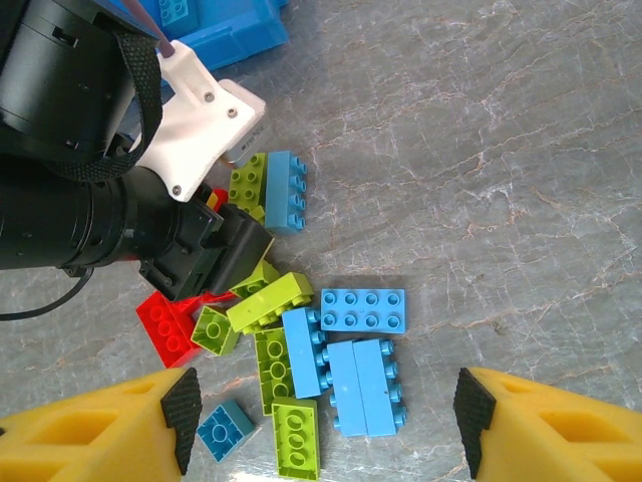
Exceeds 0.02 metres in width: the small dark blue brick?
[A] Yes
[B] No

A

